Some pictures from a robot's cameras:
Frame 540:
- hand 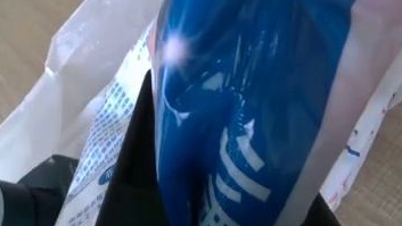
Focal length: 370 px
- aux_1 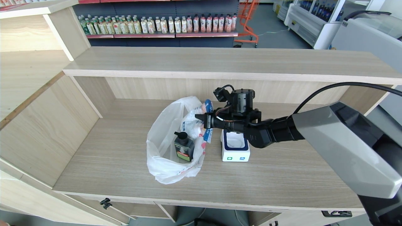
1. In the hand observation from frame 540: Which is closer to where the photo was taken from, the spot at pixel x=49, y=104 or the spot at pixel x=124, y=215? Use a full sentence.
Weighing the spot at pixel x=49, y=104 against the spot at pixel x=124, y=215 for camera distance, the nearer is the spot at pixel x=124, y=215.
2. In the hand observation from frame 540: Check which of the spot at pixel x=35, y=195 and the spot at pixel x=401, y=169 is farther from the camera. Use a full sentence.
Between the spot at pixel x=35, y=195 and the spot at pixel x=401, y=169, the more distant from the lens is the spot at pixel x=401, y=169.
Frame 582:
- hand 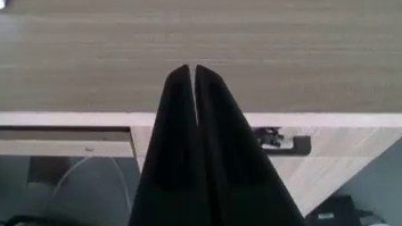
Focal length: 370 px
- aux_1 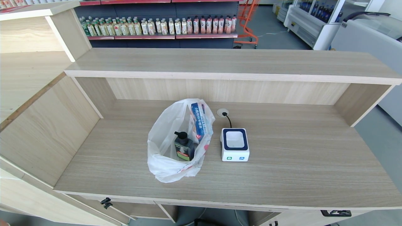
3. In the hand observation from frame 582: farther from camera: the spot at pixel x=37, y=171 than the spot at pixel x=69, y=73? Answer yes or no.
Yes
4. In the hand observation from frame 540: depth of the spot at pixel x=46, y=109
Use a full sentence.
The range from the camera to the spot at pixel x=46, y=109 is 0.282 m.
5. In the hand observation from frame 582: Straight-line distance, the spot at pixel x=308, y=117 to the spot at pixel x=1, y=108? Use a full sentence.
Taking depth into account, the spot at pixel x=308, y=117 and the spot at pixel x=1, y=108 are 0.326 m apart.
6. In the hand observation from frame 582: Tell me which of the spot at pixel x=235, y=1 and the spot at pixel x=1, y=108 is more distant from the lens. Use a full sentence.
Comparing the spot at pixel x=1, y=108 and the spot at pixel x=235, y=1, the more distant object is the spot at pixel x=235, y=1.
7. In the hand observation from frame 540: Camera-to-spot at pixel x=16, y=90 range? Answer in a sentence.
The camera's distance to the spot at pixel x=16, y=90 comes out to 0.370 m.
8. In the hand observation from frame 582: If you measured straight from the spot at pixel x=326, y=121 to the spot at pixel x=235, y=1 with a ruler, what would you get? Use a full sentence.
As the crow flies, the spot at pixel x=326, y=121 to the spot at pixel x=235, y=1 is 0.180 m.
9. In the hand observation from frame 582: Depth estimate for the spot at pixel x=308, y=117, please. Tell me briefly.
The spot at pixel x=308, y=117 sits 0.415 m from the camera.
